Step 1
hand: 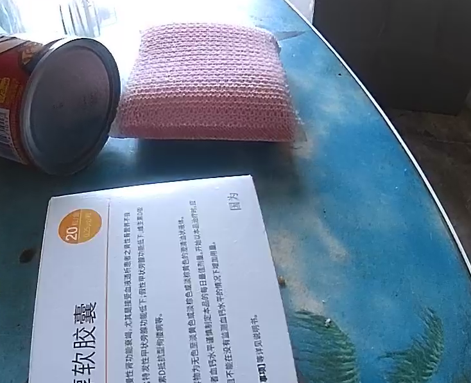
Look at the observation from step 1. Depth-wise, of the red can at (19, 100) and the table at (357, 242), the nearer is the red can.
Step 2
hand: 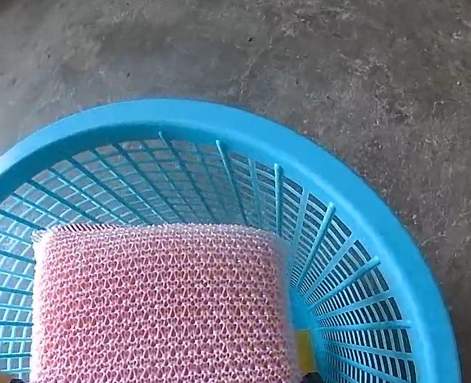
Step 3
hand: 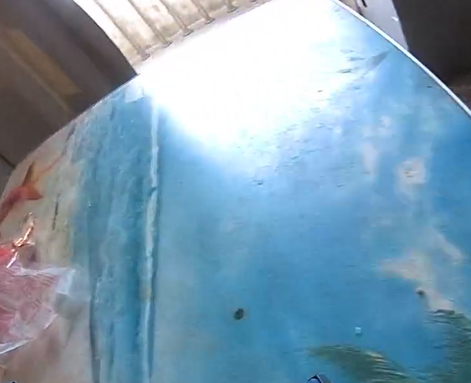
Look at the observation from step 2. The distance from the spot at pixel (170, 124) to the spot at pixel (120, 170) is 4.4 centimetres.
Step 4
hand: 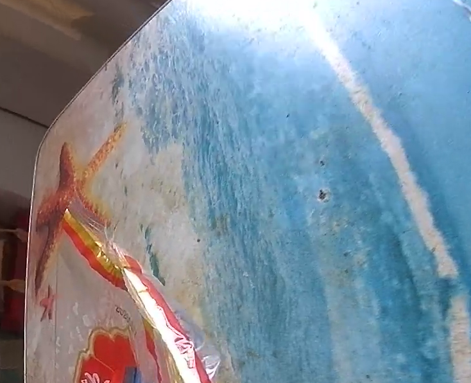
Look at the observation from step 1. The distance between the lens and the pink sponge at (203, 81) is 18.2 centimetres.
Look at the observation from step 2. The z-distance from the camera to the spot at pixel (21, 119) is 42.8 centimetres.
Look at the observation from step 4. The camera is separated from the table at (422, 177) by 14.4 centimetres.
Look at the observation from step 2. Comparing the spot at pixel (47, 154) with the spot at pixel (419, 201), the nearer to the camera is the spot at pixel (47, 154).
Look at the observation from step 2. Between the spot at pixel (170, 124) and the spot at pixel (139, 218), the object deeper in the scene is the spot at pixel (139, 218).
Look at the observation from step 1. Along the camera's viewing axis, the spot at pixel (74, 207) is 12.3 centimetres out.
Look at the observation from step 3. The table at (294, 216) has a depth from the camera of 25.4 centimetres.
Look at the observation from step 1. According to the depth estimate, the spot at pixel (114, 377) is 8.5 centimetres from the camera.
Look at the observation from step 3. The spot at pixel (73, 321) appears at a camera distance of 28.8 centimetres.
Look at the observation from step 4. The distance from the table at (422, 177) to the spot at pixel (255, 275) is 8.5 centimetres.
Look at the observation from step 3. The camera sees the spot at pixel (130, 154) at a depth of 42.5 centimetres.
